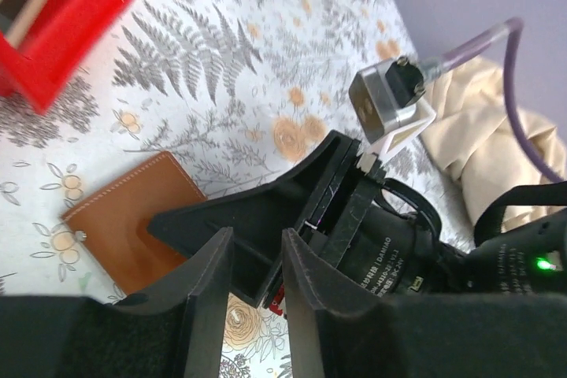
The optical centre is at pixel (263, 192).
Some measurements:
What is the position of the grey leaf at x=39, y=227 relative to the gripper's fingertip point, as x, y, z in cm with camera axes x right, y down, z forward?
(-12.6, 0.1, 4.3)
